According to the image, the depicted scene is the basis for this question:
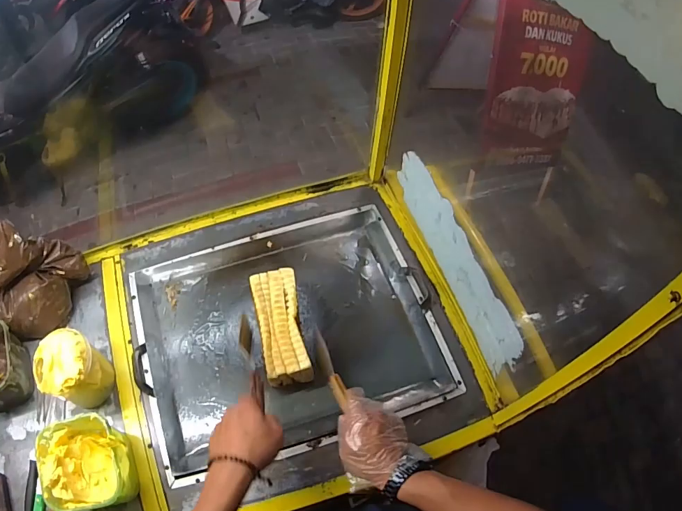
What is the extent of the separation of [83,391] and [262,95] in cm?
218.9

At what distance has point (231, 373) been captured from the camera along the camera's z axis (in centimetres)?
70.0

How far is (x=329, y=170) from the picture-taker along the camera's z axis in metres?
2.09

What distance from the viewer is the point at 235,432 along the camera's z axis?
0.44m

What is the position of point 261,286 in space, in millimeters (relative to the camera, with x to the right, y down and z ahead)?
(-132, 51, 710)

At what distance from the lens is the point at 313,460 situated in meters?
0.62

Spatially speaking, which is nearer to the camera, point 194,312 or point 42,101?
point 194,312

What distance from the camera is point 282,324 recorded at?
67.9 cm

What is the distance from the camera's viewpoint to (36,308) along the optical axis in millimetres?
647

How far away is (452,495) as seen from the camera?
16.27 inches

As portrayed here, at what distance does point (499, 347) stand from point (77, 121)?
3.475 ft

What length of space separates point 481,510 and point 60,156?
42.58 inches

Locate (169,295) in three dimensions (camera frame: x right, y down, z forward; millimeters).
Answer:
(-321, 71, 760)

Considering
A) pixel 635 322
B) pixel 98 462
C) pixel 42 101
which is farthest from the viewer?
pixel 42 101

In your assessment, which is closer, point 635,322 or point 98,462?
point 635,322

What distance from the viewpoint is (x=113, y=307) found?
2.416ft

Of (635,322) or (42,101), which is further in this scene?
(42,101)

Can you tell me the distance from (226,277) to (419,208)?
391 millimetres

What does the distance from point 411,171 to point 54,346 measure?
70.0 cm

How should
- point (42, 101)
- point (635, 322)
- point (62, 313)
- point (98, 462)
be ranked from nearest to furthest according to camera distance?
point (635, 322) → point (98, 462) → point (62, 313) → point (42, 101)

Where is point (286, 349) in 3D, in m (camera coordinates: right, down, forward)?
(-0.085, 0.147, 0.655)

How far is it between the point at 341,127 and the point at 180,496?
2054 mm

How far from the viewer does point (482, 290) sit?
2.199 feet
